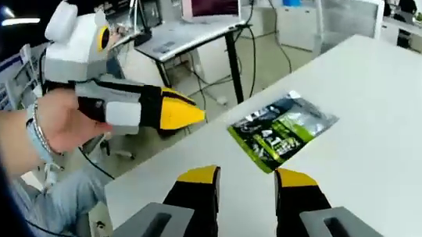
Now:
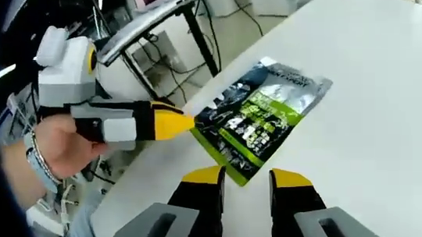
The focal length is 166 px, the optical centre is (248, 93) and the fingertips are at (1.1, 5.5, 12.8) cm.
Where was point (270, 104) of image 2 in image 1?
[293, 125]
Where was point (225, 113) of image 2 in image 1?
[257, 125]
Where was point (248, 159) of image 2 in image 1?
[273, 158]
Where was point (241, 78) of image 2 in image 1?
[273, 103]
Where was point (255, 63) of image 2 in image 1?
[285, 94]
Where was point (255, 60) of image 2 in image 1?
[285, 92]
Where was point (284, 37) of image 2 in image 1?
[309, 76]
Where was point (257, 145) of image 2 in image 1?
[281, 150]
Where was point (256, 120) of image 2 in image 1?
[282, 134]
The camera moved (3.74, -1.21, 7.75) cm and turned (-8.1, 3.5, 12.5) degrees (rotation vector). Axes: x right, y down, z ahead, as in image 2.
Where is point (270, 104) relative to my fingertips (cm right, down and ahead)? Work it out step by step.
Match in image 1: (293, 125)
Lens distortion: too large to triangulate
Depth by eye ≈ 19.1 cm
Right of the camera = (x - centre x) × depth / focal length = (270 - 248) × 19.1 / 166 = 2.5 cm
Down from the camera = (y - centre y) × depth / focal length = (104 - 93) × 19.1 / 166 = 1.3 cm
From the fingertips = (right, down, depth) - fingertips = (2.5, 1.3, 19.1) - (1.1, 5.5, 12.8) = (1.4, -4.2, 6.3) cm
Is that point where the fingertips would close? no
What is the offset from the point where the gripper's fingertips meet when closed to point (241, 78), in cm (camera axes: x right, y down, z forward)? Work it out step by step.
Match in image 1: (273, 103)
Lens distortion: small
Corrected for the turn = (273, 103) rotated by (8.1, -3.5, -12.5) degrees = (262, 75)
Parallax in x = 262 - 241 = 21 px
Pixels from centre = 262 - 248 = 14 px
Depth = (focal length × move right - pixels from centre × move ahead) / parallax = (166 × 3.74 - 14 × 7.75) / 21 = (620.84 - 108.5) / 21 = 512.34 / 21 = 24.4 cm
Right of the camera = (x - centre x) × depth / focal length = (241 - 248) × 24.4 / 166 = -1.0 cm
Down from the camera = (y - centre y) × depth / focal length = (78 - 93) × 24.4 / 166 = -2.2 cm
From the fingertips = (right, down, depth) - fingertips = (-1.0, -2.2, 24.4) - (1.1, 5.5, 12.8) = (-2.1, -7.7, 11.6) cm
Is that point where the fingertips would close? no
